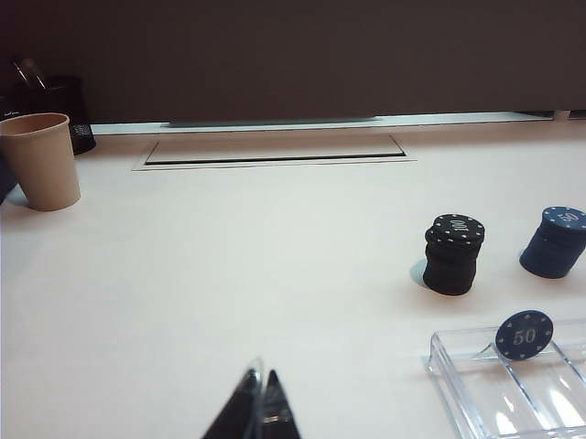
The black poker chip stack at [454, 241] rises 2 inches from the table.
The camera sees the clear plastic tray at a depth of 10 inches.
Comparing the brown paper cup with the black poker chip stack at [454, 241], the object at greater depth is the brown paper cup.
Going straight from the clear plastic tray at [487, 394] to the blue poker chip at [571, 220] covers 7 inches.
